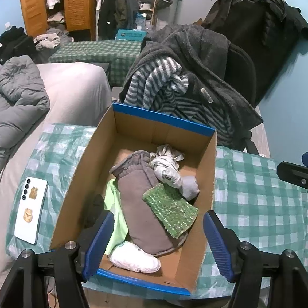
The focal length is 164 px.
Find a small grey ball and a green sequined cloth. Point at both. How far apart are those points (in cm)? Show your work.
Small grey ball: pixel (189, 187), depth ≈ 31.1 cm
Green sequined cloth: pixel (171, 210), depth ≈ 29.6 cm
Difference in the image plane ≈ 5.5 cm
Depth difference = 31.1 - 29.6 = 1.5 cm
Total distance = √(difference in the image plane² + depth difference²) = √(5.5² + 1.5²) = 5.7 cm
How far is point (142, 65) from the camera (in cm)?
41.4
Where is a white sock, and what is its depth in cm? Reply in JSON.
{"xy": [136, 260], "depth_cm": 24.9}
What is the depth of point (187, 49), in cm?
40.1
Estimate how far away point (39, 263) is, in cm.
6.3
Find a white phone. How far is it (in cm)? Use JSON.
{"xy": [30, 208], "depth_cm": 29.5}
